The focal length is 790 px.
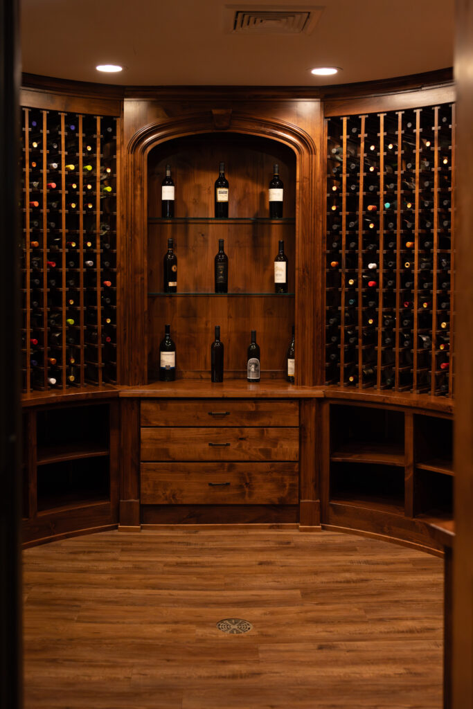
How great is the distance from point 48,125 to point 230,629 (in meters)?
3.11

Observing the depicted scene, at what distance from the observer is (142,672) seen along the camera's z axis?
10.1 ft

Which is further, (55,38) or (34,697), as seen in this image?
(55,38)

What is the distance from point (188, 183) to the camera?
17.0ft

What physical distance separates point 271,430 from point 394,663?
1846 millimetres

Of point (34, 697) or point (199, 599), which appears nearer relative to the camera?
point (34, 697)

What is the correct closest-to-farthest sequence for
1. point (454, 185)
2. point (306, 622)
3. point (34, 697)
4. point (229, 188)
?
point (34, 697) < point (306, 622) < point (454, 185) < point (229, 188)

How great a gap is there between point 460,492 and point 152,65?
339 centimetres

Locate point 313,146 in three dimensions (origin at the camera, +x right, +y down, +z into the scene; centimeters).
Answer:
(47, -127, 482)

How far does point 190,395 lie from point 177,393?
8 cm

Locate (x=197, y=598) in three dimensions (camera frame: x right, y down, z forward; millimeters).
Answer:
(-187, 1175, 3791)

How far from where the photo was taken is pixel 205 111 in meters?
4.82

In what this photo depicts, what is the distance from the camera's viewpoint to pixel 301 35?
3.78 meters

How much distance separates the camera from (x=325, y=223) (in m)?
4.84

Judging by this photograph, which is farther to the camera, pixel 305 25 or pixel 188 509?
pixel 188 509

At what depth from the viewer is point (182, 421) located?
15.6 ft

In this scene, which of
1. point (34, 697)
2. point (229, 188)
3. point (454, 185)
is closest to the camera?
point (34, 697)

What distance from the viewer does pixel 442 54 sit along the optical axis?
13.4ft

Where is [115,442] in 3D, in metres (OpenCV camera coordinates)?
(-0.74, 0.54, 4.78)

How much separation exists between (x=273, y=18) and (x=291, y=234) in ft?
6.00

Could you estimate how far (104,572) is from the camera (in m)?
4.14

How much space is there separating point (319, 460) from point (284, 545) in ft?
1.91

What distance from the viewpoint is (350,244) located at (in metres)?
4.74
